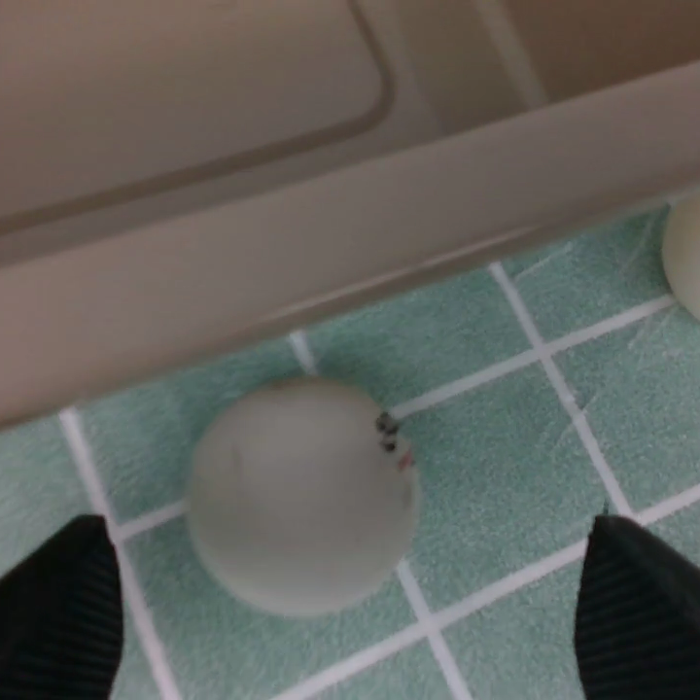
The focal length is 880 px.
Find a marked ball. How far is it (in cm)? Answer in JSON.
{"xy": [301, 495], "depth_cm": 13.8}
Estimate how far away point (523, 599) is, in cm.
16.9
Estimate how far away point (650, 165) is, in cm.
10.0
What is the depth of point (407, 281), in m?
0.09
